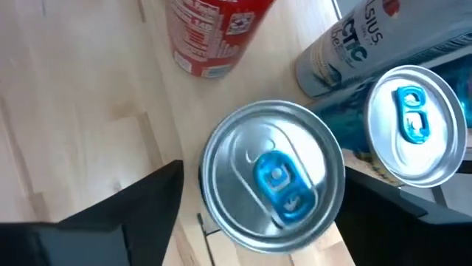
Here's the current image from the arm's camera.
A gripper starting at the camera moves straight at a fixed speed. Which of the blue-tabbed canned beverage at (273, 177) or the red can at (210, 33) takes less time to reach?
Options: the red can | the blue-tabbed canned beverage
the blue-tabbed canned beverage

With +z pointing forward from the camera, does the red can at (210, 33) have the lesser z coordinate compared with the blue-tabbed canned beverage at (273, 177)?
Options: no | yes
no

